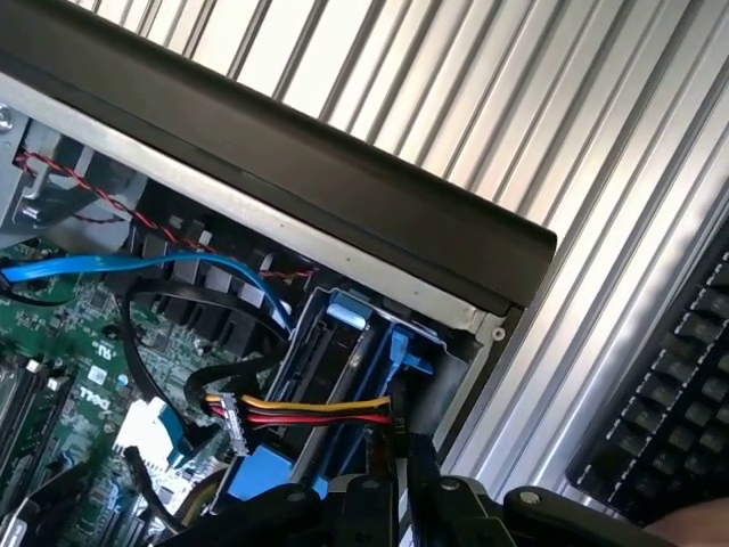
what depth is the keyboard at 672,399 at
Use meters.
approx. 0.29 m
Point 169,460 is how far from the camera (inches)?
approx. 6 in
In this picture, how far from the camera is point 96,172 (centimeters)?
approx. 22 cm
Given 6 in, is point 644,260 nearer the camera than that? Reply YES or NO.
NO
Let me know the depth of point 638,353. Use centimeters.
approx. 32 cm
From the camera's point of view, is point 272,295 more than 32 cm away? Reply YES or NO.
NO
